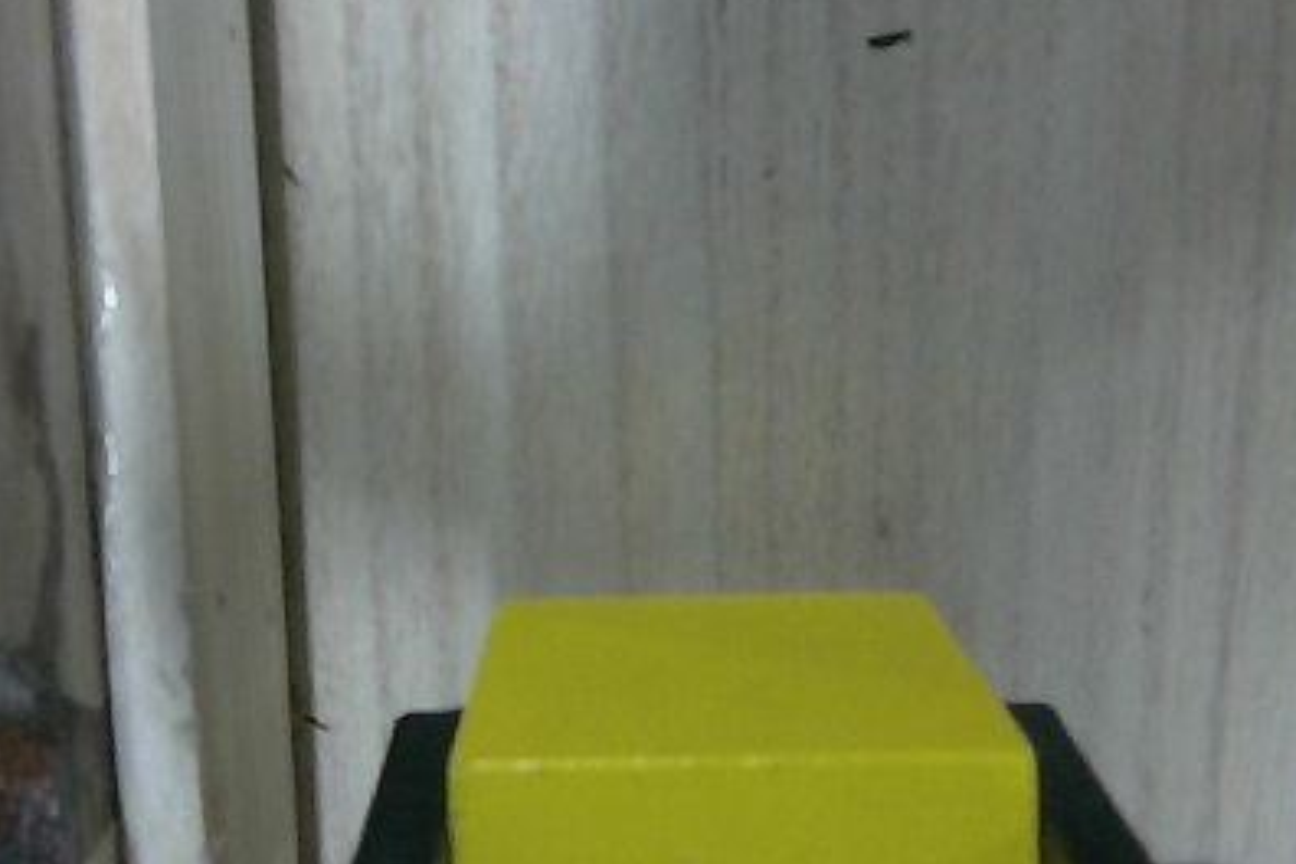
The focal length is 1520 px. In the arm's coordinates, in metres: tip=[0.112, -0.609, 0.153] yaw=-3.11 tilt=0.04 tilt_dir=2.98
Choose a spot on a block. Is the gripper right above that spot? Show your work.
Block: pixel (738, 810)
Going straight down, the gripper lands at: (722, 789)
Error right in the picture ≈ -0.003 m
Error up in the picture ≈ 0.015 m
Picture right, in the arm's axes = (cos(yaw), sin(yaw)) = (cos(-3.11), sin(-3.11)) = (-1.000, -0.032)
Picture up, in the arm's axes = (-sin(yaw), cos(yaw)) = (0.032, -1.000)
Move = error right × picture right + error up × picture up = -0.003 × (-1.000, -0.032) + 0.015 × (0.032, -1.000) = (0.003, -0.015) m
New position = tip + move = (0.112, -0.609) + (0.003, -0.015) = (0.115, -0.624) m
Distance to move = √(0.003² + (-0.015)²) = 0.015 m
Lined up (within 0.02 m)? 0.015 < 0.02, so yes
